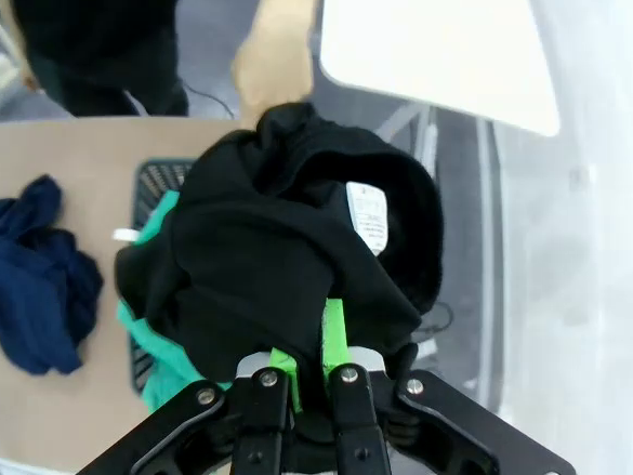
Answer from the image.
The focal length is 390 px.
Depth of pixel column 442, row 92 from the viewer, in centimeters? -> 73.2
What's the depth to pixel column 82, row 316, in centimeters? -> 49.1
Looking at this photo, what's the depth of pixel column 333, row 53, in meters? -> 0.688
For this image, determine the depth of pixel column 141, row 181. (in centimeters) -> 46.0
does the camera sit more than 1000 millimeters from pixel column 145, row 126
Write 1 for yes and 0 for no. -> 0
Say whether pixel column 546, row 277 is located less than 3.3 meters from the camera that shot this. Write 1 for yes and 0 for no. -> 1
